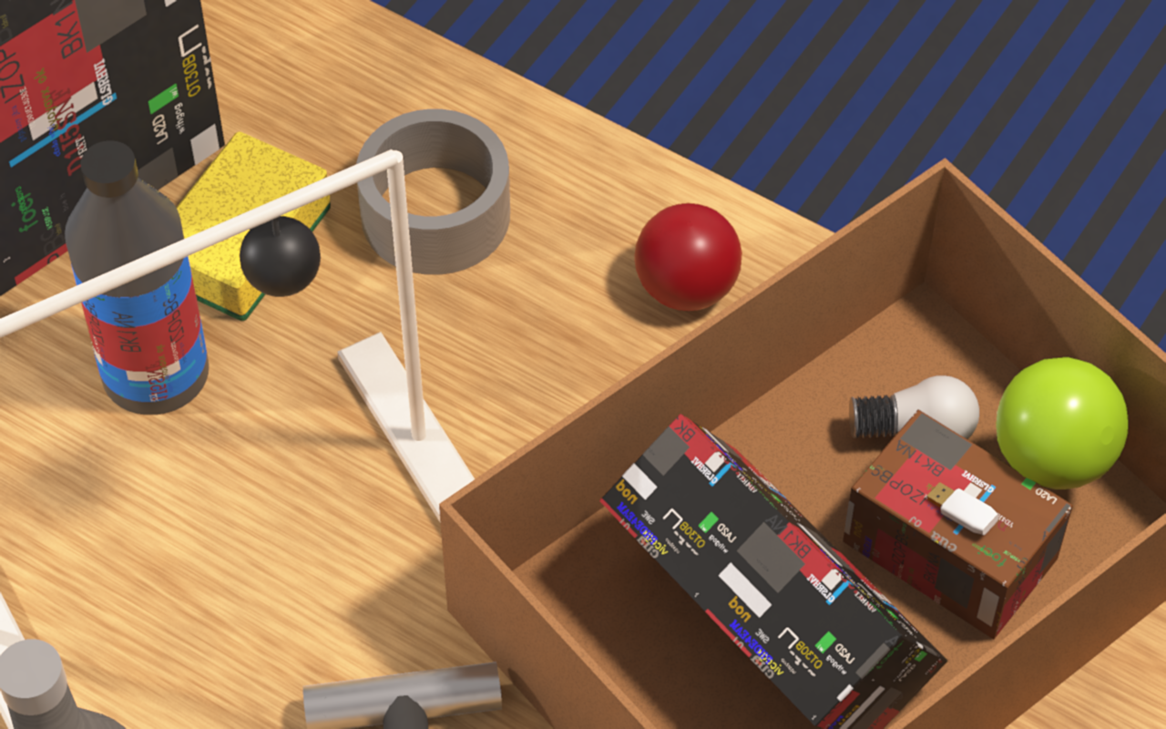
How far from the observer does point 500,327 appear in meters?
1.723

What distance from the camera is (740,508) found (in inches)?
59.77

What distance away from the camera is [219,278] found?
66.82 inches

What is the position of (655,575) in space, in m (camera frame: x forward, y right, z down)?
(1.620, 0.042, 0.124)

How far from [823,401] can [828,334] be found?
0.041 m

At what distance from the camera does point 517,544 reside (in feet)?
5.257

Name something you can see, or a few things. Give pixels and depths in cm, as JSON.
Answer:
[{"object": "box", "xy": [944, 545], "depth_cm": 156.0}]

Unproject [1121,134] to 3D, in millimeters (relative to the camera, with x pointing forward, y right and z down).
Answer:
(2774, 541, -231)

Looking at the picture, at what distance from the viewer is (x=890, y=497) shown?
62.10 inches

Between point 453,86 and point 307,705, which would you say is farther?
point 453,86

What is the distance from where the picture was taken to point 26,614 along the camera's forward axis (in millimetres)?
1609

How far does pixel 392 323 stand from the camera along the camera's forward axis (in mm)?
1725

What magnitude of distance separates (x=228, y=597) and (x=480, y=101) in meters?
0.399

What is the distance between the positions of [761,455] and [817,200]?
1088 mm

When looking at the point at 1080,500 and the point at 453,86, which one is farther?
the point at 453,86

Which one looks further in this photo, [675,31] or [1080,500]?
[675,31]

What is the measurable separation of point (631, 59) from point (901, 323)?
3.782ft

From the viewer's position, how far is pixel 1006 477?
5.201ft
